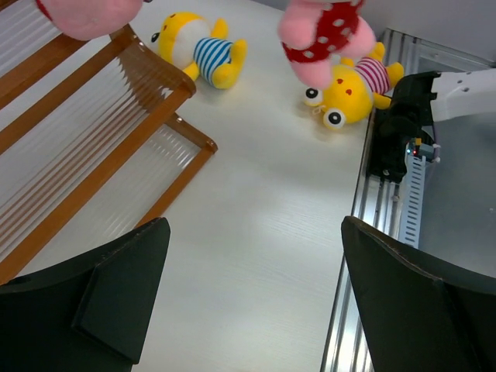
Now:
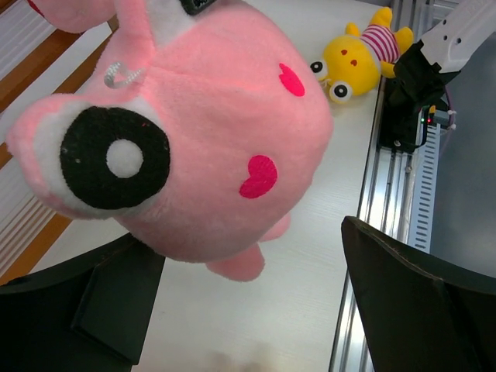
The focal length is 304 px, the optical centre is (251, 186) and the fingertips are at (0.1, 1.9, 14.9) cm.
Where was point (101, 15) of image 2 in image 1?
[112, 24]
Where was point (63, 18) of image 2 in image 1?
[73, 24]
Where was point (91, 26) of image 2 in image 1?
[99, 35]
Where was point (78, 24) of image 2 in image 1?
[88, 32]
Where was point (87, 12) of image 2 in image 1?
[99, 20]
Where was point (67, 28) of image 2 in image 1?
[75, 34]
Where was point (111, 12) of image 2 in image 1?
[123, 23]
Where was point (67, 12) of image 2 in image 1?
[79, 19]
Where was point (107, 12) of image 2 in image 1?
[118, 22]
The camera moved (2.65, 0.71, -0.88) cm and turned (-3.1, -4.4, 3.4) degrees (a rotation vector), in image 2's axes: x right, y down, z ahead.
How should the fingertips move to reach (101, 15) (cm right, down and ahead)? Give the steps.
Same point in image 1: (112, 24)
Lens distortion: small
Without the rotation = (112, 24) rotated by (3.1, 4.4, -3.4) degrees = (126, 16)
Parallax in x = 126 - 101 = 25 px
Pixels from centre = 126 - 251 = -125 px
Depth = (focal length * move right - pixels from centre * move ahead) / parallax = (304 * 2.65 - (-125) * (-0.88)) / 25 = (805.6 - 110) / 25 = 695.6 / 25 = 27.8 cm
Right of the camera ≈ -14.0 cm
Down from the camera ≈ -15.9 cm
Offset = (right, down, depth) - fingertips = (-14.0, -15.9, 27.8) - (0.1, 1.9, 14.9) = (-14.1, -17.8, 12.9) cm
Between the fingers? no
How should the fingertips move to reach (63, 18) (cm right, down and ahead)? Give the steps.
Same point in image 1: (73, 24)
Lens distortion: small
Without the rotation = (73, 24) rotated by (3.1, 4.4, -3.4) degrees = (89, 20)
Parallax in x = 89 - 63 = 26 px
Pixels from centre = 89 - 251 = -162 px
Depth = (focal length * move right - pixels from centre * move ahead) / parallax = (304 * 2.65 - (-162) * (-0.88)) / 26 = (805.6 - 142.56) / 26 = 663.04 / 26 = 25.5 cm
Right of the camera ≈ -16.0 cm
Down from the camera ≈ -14.3 cm
Offset = (right, down, depth) - fingertips = (-16.0, -14.3, 25.5) - (0.1, 1.9, 14.9) = (-16.1, -16.2, 10.6) cm
Between the fingers? no
